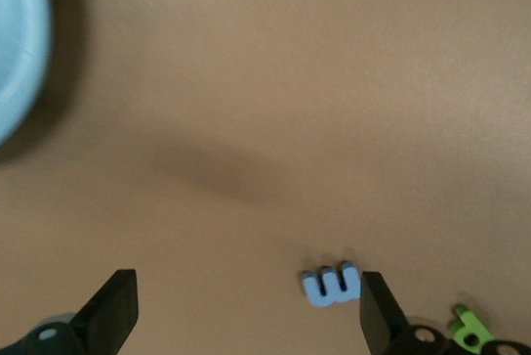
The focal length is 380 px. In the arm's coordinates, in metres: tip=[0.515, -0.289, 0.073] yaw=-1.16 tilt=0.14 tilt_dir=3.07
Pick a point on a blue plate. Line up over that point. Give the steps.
Blue plate: at (3, 2)
Going straight down, the gripper lands at: (265, 216)
Offset right in the image ≈ -0.150 m
Offset up in the image ≈ 0.136 m
Image right, in the arm's axes = (cos(yaw), sin(yaw)) = (cos(-1.16), sin(-1.16)) = (0.399, -0.917)
Image up, in the arm's axes = (-sin(yaw), cos(yaw)) = (0.917, 0.399)
Move = offset right × image right + offset up × image up = -0.150 × (0.399, -0.917) + 0.136 × (0.917, 0.399) = (0.065, 0.192) m
Goal = tip + move = (0.515, -0.289) + (0.065, 0.192) = (0.580, -0.097) m
Distance to move = √(0.065² + 0.192²) = 0.203 m
Already lined up (within 0.02 m)? 0.203 ≥ 0.02, so no
